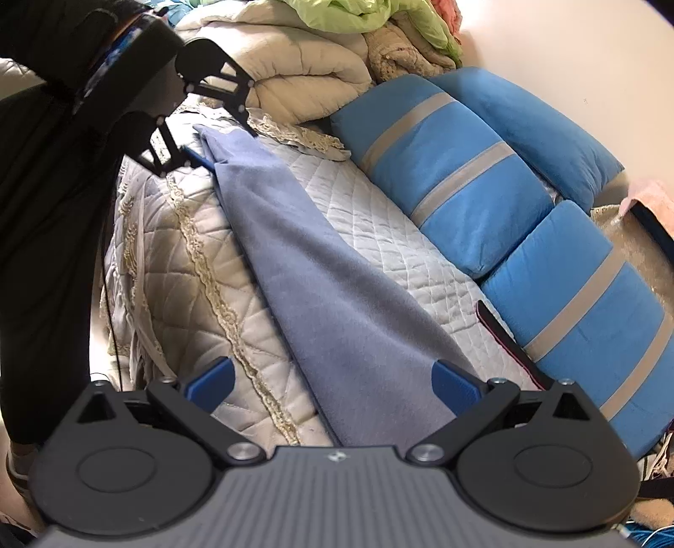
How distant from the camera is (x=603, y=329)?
0.457 m

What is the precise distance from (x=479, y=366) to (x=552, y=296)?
297mm

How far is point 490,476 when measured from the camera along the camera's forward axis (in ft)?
0.148

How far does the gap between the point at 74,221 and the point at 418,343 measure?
1.175 feet

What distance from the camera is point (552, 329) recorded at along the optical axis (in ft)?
1.698

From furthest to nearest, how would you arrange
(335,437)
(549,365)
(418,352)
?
(549,365), (418,352), (335,437)

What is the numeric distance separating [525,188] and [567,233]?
14.7 centimetres

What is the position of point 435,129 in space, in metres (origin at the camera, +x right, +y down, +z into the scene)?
(0.250, -0.392, 0.684)

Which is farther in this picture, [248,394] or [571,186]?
[571,186]

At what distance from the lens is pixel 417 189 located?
2.282 ft

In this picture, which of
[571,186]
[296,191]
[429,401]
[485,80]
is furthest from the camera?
[485,80]

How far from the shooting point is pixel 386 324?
25.5 centimetres

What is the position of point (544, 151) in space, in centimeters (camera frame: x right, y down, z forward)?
(54.8, -35.4, 62.9)

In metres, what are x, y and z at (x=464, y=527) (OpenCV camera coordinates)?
(0.020, 0.038, 0.035)

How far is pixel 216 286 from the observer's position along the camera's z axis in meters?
0.238

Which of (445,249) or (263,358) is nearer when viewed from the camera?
(263,358)

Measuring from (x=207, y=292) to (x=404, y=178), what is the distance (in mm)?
610

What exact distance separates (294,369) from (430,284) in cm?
31.5

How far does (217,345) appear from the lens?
0.212m

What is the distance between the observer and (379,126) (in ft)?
2.411

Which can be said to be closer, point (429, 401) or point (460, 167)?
point (429, 401)

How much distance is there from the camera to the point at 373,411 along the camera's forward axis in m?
0.197

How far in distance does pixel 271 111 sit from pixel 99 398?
767 millimetres
